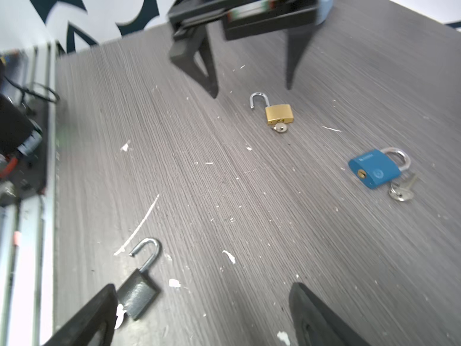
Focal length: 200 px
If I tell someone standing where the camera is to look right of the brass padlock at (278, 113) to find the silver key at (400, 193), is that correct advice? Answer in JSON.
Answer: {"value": "yes"}
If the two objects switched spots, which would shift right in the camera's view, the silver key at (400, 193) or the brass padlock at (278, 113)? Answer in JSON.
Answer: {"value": "the brass padlock"}
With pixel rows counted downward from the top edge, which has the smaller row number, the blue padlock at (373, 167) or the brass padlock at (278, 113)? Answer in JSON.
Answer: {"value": "the brass padlock"}
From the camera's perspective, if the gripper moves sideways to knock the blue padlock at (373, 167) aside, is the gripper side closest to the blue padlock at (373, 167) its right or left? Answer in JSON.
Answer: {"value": "right"}
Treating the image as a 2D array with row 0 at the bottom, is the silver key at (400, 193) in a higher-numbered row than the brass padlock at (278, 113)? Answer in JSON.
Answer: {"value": "no"}
